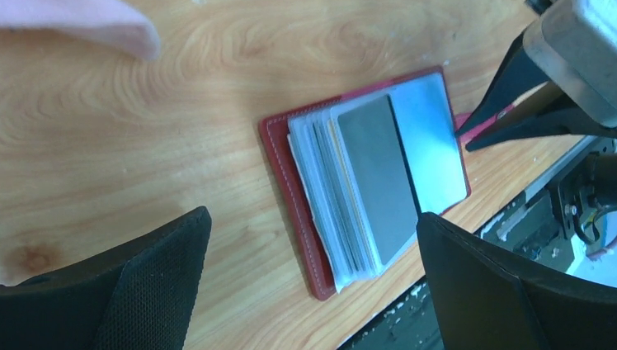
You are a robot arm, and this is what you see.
more distant: the surface at x=56, y=281 or the dark grey credit card seen at x=376, y=177	The dark grey credit card seen at x=376, y=177
depth to the surface at x=595, y=212	40.5 cm
deeper of the surface at x=63, y=63 and the surface at x=225, y=118	The surface at x=225, y=118
closest to lens, the surface at x=393, y=225 or the surface at x=572, y=23	The surface at x=572, y=23
the surface at x=413, y=233 camera distance	21.3 cm
3D dist the dark grey credit card seen at x=376, y=177 to the surface at x=572, y=23	11.3 cm
